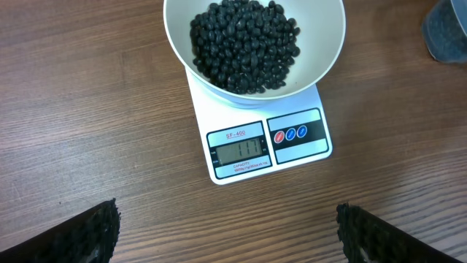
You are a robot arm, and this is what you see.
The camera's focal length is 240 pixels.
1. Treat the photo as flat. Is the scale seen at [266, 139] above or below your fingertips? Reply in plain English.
In the photo, the scale seen at [266, 139] is above the fingertips.
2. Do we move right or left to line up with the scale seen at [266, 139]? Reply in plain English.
For the scale, it's right.
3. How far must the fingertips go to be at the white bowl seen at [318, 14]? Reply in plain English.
That's about 24.2 cm.
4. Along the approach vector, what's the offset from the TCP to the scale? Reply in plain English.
It's 17.7 cm.
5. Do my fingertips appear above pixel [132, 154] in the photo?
No.
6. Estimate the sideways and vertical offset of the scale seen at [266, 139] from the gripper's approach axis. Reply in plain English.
You'd move 3.8 cm right and 5.8 cm down.
